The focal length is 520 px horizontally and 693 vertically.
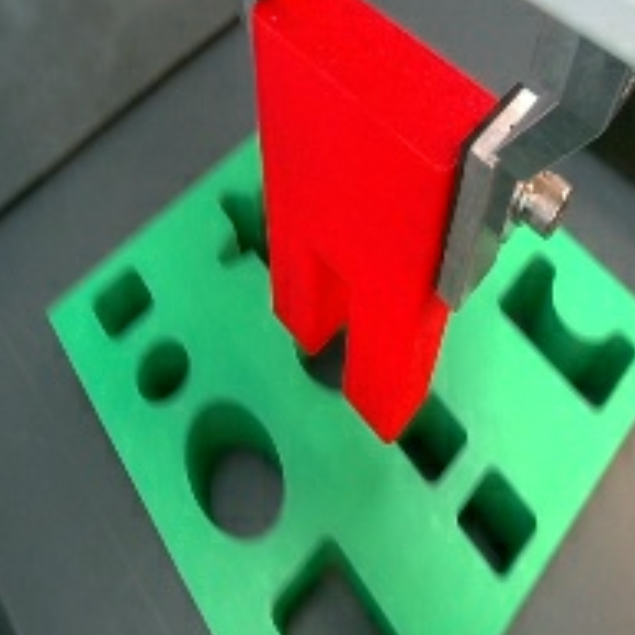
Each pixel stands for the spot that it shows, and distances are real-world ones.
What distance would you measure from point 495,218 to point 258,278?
0.577 feet

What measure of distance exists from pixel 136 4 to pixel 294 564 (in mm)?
328

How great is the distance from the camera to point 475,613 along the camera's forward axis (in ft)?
0.685

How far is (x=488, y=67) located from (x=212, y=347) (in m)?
0.282

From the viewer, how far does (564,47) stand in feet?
0.288

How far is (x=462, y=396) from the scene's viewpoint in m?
0.243

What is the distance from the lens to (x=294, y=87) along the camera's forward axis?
0.129 meters

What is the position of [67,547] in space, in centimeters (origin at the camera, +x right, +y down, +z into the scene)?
(-13.0, 9.0, 27.4)

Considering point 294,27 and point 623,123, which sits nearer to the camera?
point 294,27

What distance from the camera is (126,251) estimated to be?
282 mm

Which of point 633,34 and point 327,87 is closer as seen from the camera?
point 633,34

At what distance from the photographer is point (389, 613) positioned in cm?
21.1

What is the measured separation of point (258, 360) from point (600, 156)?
26.9 centimetres

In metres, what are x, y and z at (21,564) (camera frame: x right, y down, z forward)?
(-0.152, 0.095, 0.272)

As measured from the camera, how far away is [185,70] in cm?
40.8

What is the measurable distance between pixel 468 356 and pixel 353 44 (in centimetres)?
15.7

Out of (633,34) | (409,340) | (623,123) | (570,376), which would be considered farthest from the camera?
(623,123)

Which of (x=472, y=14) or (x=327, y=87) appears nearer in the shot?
(x=327, y=87)

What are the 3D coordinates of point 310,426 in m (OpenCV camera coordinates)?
(-0.003, 0.037, 0.241)

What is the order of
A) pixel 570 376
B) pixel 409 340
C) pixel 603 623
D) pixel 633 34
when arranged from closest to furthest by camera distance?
pixel 633 34
pixel 409 340
pixel 603 623
pixel 570 376

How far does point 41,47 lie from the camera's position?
35.6cm

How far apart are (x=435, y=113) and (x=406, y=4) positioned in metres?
0.361

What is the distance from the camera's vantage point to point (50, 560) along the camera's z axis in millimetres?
272
